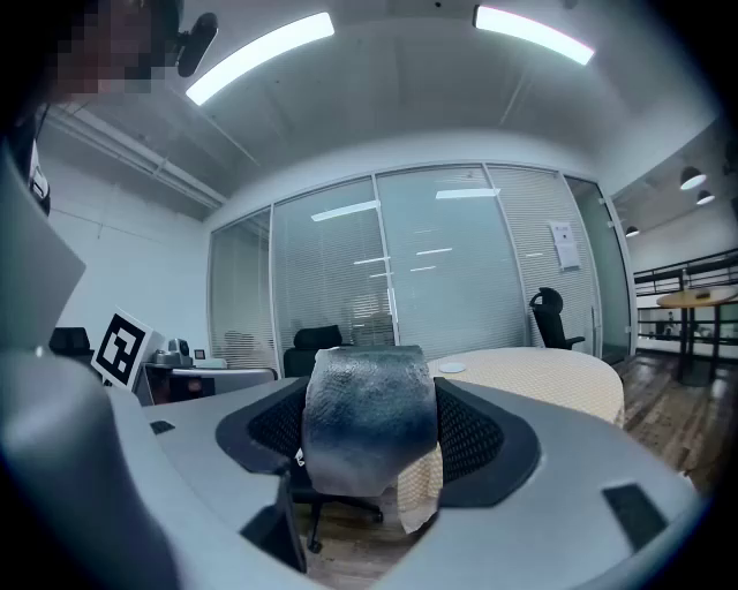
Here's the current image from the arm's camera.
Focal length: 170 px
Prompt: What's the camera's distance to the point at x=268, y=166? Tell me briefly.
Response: Around 5.4 feet.

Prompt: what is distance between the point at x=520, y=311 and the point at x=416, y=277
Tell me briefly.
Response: roughly 3.0 feet

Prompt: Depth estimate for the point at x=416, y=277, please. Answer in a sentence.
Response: I'd say 4.3 feet.

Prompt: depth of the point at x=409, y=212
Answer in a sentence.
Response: I'd estimate 4.5 feet.

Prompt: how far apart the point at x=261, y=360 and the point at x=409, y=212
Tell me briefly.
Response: Somewhere around 6.3 feet.

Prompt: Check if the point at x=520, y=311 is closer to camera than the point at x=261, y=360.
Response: yes

